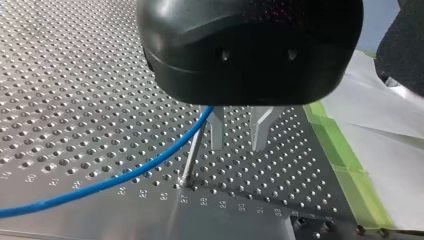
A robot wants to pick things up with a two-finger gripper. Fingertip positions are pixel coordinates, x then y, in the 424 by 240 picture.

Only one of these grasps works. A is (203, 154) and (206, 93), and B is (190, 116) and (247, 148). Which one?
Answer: A

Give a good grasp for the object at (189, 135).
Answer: [[196, 90], [201, 160]]

